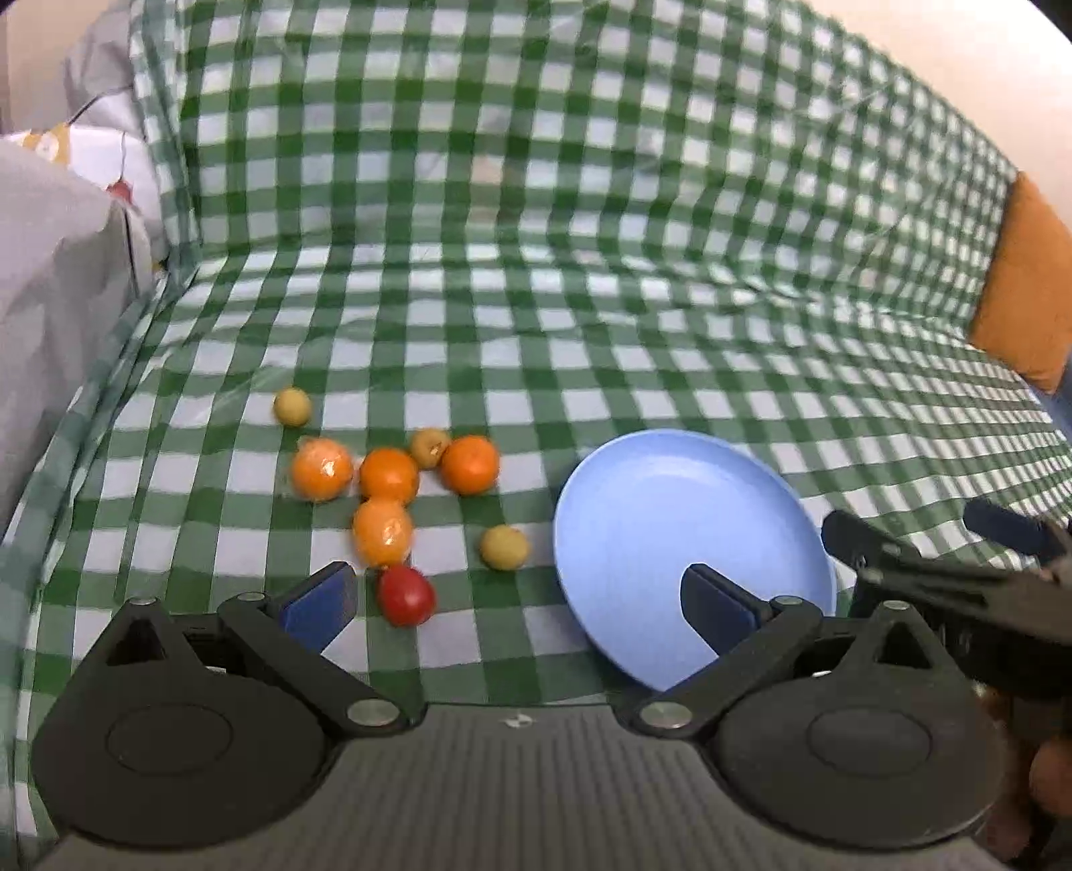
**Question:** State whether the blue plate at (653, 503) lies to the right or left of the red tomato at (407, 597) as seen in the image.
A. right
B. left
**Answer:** A.

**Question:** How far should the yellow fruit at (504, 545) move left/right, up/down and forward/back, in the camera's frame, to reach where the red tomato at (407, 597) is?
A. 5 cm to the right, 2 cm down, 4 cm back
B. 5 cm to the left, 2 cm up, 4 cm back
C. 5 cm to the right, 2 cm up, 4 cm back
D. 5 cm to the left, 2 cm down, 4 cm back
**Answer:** D.

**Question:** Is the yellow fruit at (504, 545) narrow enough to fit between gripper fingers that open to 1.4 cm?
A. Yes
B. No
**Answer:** B.

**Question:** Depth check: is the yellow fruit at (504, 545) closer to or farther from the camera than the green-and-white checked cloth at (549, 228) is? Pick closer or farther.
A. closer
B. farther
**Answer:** A.

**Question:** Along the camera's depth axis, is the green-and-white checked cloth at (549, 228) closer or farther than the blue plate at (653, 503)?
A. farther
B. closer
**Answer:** A.

